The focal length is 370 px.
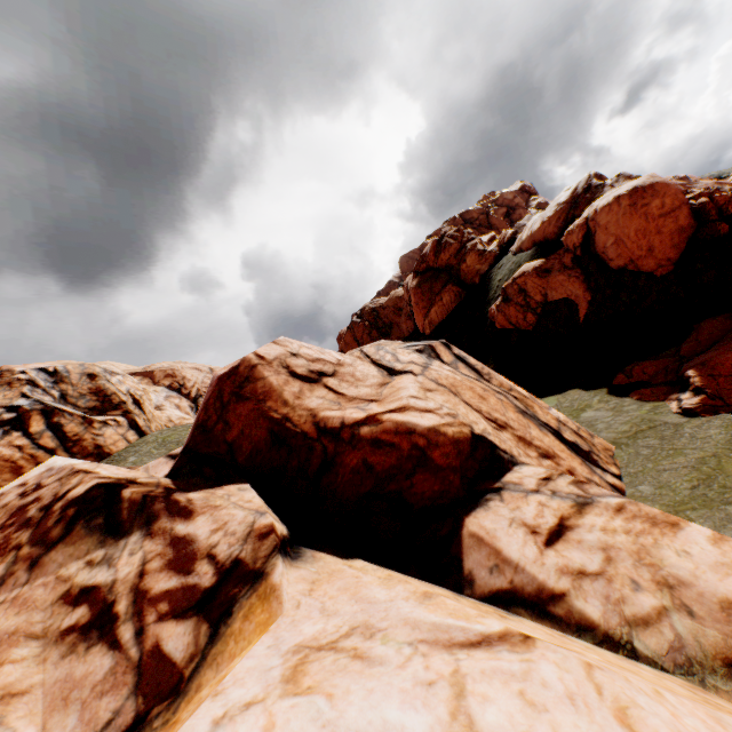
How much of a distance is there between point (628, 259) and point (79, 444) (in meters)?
51.2

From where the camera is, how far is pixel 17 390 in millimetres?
38438

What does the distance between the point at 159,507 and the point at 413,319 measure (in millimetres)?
51584

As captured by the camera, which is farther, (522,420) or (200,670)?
(522,420)

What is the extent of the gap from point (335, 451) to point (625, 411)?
1443cm

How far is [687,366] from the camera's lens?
48.7ft

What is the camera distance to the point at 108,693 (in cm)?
426

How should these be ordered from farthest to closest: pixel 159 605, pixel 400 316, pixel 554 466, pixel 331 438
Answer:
1. pixel 400 316
2. pixel 554 466
3. pixel 331 438
4. pixel 159 605

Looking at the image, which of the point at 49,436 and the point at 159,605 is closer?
the point at 159,605

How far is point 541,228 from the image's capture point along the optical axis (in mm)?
27594

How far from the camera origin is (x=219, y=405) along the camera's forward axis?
8.27m

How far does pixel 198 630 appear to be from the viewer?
15.3 feet

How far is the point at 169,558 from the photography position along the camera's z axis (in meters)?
5.49

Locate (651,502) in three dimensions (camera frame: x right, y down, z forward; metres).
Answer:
(8.11, 3.88, 10.40)

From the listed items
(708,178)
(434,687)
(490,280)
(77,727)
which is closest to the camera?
(434,687)

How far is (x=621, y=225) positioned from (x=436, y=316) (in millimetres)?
23724

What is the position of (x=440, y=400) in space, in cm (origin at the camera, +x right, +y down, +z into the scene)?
(185, 86, 905)

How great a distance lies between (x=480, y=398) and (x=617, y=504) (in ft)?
15.5

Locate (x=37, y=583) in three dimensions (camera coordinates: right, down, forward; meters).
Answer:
(-4.82, 3.19, 5.36)

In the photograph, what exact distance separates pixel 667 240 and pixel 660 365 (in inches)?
279

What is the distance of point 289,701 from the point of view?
9.02 ft

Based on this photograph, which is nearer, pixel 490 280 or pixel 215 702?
pixel 215 702

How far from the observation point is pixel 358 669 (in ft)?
10.1
